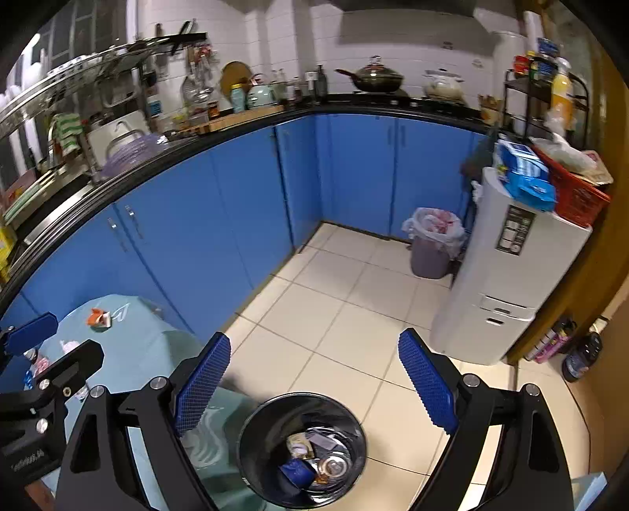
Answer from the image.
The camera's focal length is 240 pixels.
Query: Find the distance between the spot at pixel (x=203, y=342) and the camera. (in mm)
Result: 931 mm
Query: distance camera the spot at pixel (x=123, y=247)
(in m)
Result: 0.527 m
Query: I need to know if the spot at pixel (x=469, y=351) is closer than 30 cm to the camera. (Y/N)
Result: N
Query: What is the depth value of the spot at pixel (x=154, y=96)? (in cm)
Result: 76.0 cm
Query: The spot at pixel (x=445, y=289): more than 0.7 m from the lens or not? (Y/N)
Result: Y
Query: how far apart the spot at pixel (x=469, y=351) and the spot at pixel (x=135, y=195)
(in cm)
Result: 126.3 cm
